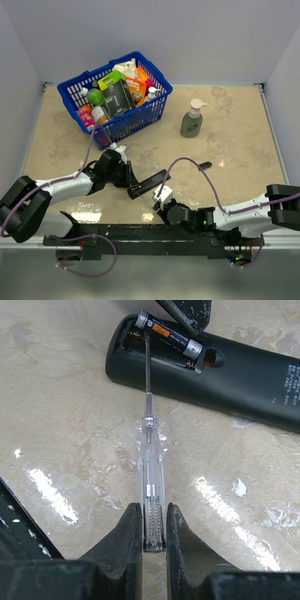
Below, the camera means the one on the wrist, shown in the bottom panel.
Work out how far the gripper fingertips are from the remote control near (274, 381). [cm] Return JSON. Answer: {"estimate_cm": 10.7}
